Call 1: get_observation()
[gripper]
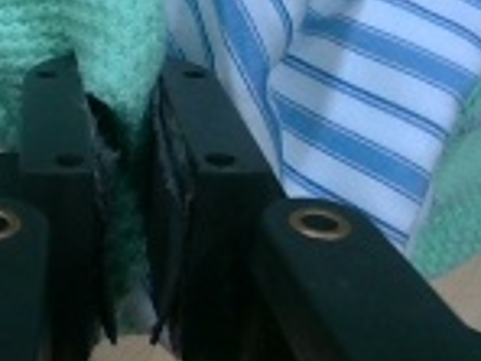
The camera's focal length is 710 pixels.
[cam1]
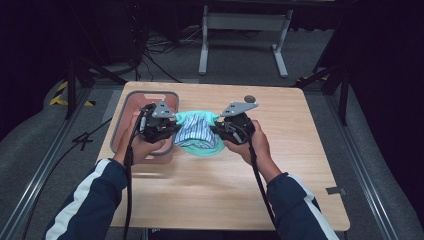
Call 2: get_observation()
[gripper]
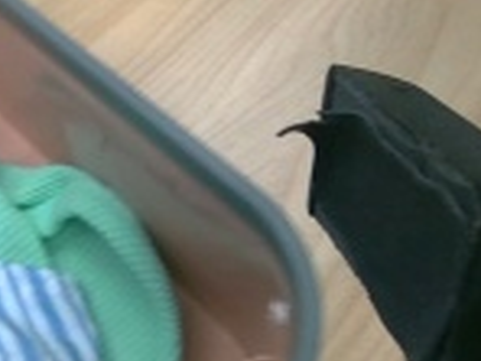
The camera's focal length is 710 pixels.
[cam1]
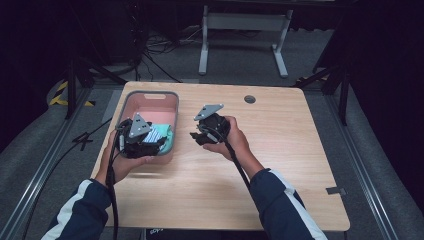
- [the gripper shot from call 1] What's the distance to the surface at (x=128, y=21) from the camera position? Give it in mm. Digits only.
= 97
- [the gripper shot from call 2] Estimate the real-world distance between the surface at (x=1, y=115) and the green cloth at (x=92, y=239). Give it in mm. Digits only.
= 78
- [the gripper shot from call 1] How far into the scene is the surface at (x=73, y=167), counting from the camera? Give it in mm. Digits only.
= 78
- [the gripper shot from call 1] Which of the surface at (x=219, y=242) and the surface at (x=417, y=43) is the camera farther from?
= surface at (x=417, y=43)
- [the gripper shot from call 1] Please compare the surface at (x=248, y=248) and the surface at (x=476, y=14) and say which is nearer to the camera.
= surface at (x=248, y=248)
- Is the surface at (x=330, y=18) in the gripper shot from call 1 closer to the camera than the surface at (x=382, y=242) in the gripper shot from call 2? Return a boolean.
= False
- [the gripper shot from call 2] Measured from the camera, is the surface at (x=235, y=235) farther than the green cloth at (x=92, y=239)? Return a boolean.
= False
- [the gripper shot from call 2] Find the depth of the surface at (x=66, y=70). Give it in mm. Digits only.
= 198
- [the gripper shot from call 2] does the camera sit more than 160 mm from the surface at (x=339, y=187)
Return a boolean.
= False
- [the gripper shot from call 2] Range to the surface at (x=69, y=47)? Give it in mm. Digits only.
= 195
